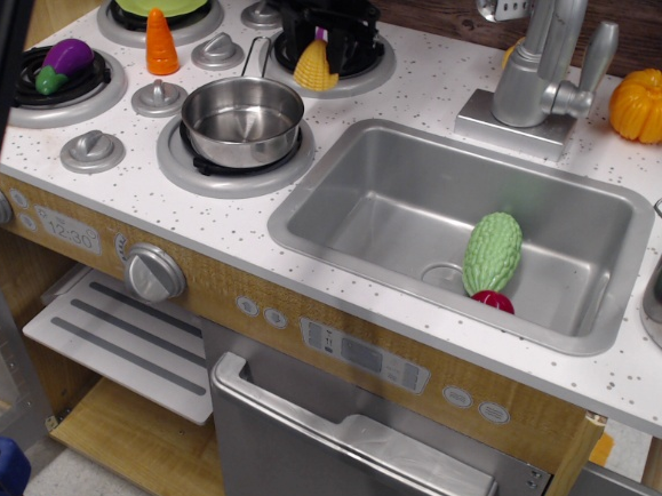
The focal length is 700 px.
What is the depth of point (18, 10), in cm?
21.5
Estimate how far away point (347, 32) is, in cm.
55.0
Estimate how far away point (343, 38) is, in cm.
55.3
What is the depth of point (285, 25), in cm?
57.7
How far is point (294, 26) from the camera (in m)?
0.572
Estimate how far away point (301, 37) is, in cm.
59.1
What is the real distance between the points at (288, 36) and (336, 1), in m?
0.057
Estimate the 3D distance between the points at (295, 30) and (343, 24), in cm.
4.5
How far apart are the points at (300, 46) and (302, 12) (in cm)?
3.4
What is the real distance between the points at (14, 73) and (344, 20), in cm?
38.2
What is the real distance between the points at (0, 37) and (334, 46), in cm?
39.4
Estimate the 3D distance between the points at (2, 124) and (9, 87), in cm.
1.2
